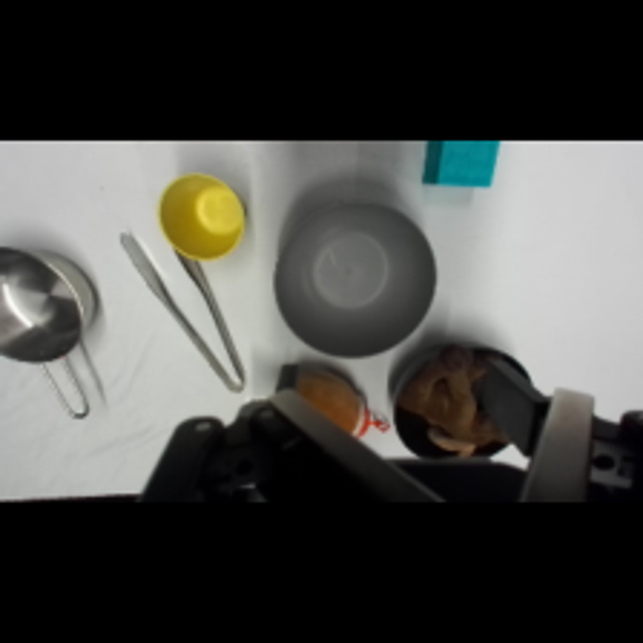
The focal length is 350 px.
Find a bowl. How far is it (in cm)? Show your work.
Pixel: (354, 277)
Edge pixels: (277, 281), (434, 281)
Size in the image = 434 - 277 = 157 px
Real size: about 17.3 cm
Distance = focal length * real size / size in the image = 350 * 17.3 / 157 = 38.6 cm
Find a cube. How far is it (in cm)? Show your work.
Pixel: (460, 162)
Edge pixels: (426, 163), (495, 163)
Size in the image = 495 - 426 = 69 px
Real size: about 6.5 cm
Distance = focal length * real size / size in the image = 350 * 6.5 / 69 = 33.0 cm
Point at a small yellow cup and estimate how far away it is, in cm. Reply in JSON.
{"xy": [202, 216], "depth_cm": 39.4}
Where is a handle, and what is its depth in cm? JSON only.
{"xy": [67, 388], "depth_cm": 46.9}
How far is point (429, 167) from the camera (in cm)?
37.1
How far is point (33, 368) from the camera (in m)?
0.456
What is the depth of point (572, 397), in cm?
10.4
